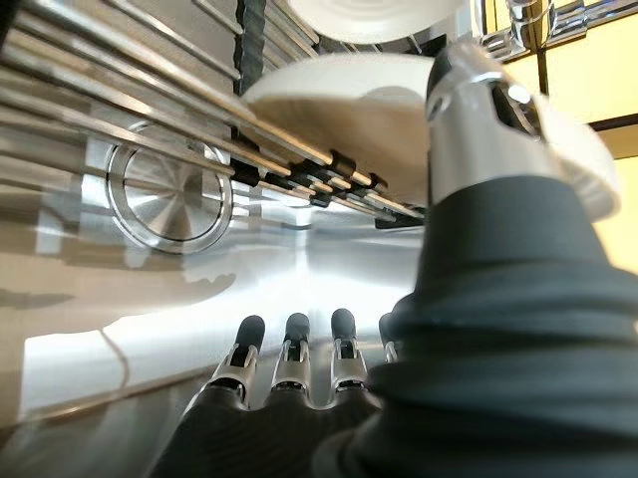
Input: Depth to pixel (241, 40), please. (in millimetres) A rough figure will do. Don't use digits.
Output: two hundred one millimetres
